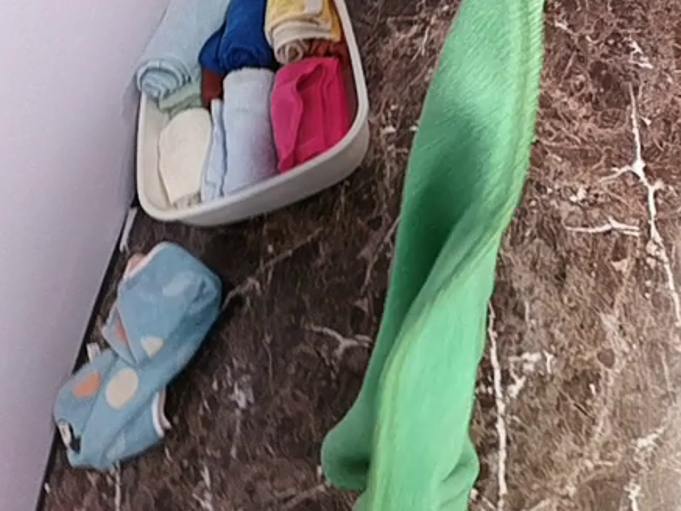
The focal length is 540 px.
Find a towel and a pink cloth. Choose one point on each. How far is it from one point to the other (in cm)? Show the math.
Towel: pixel (195, 11), depth ≈ 61.3 cm
Pink cloth: pixel (310, 106), depth ≈ 53.5 cm
Gap across the image ≈ 22.0 cm
Depth gap = 61.3 - 53.5 = 7.8 cm
Straight-line distance = sqrt(gap across the image^2 + depth gap^2) = sqrt(22.0^2 + 7.8^2) = 23.3 cm
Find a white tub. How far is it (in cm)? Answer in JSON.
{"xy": [331, 167], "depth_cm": 51.3}
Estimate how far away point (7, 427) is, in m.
0.546
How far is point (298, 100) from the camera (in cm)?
53.4
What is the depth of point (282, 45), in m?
0.568
